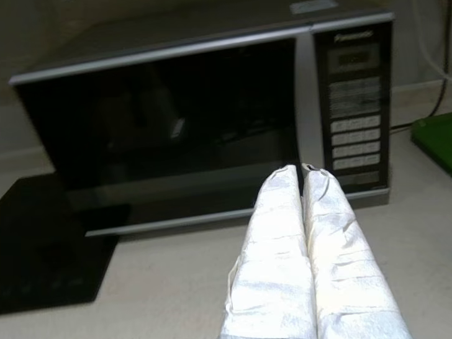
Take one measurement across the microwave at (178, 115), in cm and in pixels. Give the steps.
Physical size ≈ 45.9 cm
Edge pixels: (37, 134), (389, 88)
Size in the image = √((389 − 37)² + (134 − 88)²) = 355 px
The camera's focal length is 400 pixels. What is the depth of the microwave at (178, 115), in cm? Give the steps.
Distance = focal length × physical size ÷ size in the image = 400 × 45.9 ÷ 355 = 51.7 cm
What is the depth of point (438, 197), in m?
0.62
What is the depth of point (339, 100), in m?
0.50
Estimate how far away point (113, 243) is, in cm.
64.0
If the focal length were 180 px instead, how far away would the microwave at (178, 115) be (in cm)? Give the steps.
Distance = focal length × physical size ÷ size in the image = 180 × 45.9 ÷ 355 = 23.3 cm
